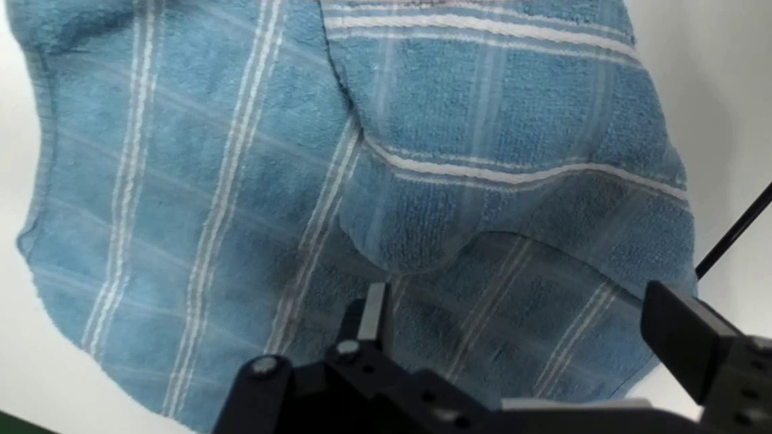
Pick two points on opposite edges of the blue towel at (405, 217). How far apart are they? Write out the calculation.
Real span ~ 38.9 cm
Opposite edges: (26, 217), (693, 217)
Span in pixels = 693 - 26 = 667 px
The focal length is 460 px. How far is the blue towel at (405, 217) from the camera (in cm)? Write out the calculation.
Distance = focal length * real span / span in pixels = 460 * 38.9 / 667 = 26.8 cm
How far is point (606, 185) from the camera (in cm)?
22.7
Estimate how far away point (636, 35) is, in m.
0.22
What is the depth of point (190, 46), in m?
0.24
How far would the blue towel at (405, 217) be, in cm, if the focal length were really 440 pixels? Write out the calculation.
Distance = focal length * real span / span in pixels = 440 * 38.9 / 667 = 25.7 cm
